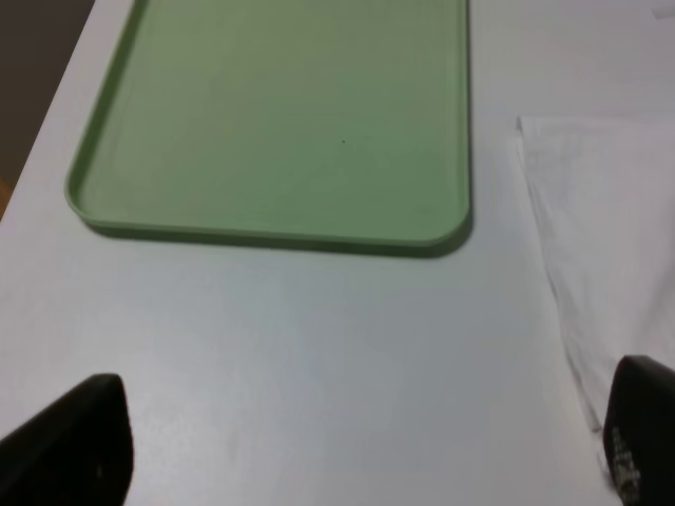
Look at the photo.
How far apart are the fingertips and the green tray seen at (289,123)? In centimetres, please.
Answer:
The gap is 30.6 centimetres.
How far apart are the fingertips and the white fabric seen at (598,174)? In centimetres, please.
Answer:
The gap is 31.2 centimetres.
